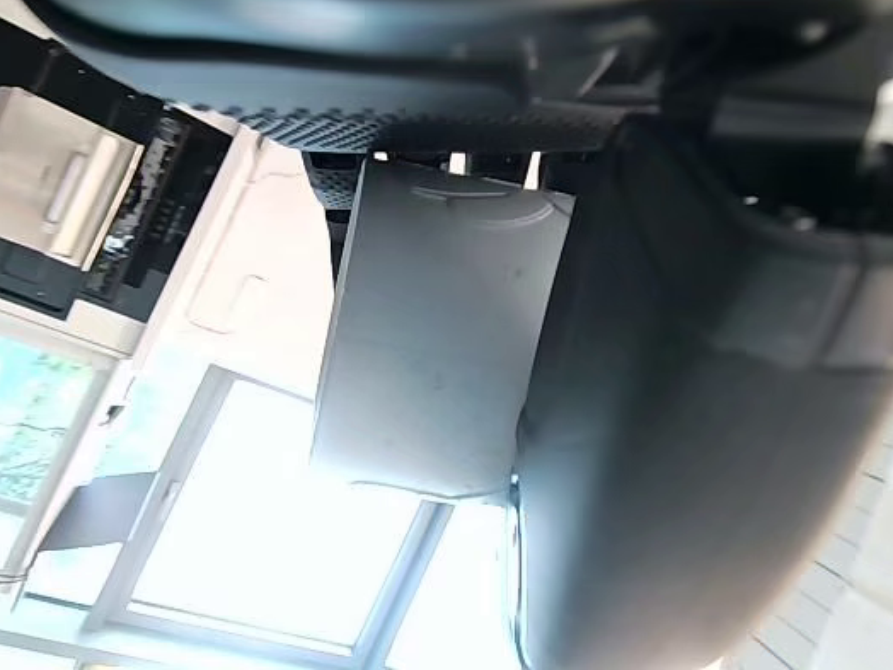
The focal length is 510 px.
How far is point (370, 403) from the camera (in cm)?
9.1
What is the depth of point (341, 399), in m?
0.09
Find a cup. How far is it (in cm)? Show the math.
Location: (437, 340)
Edges: (406, 490), (468, 177)
Size in the image = √((468 − 406)² + (490 − 177)²) = 319 px
Physical size ≈ 6.0 cm
Depth = focal length × physical size ÷ size in the image = 510 × 6.0 ÷ 319 = 9.6 cm
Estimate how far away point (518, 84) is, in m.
0.05
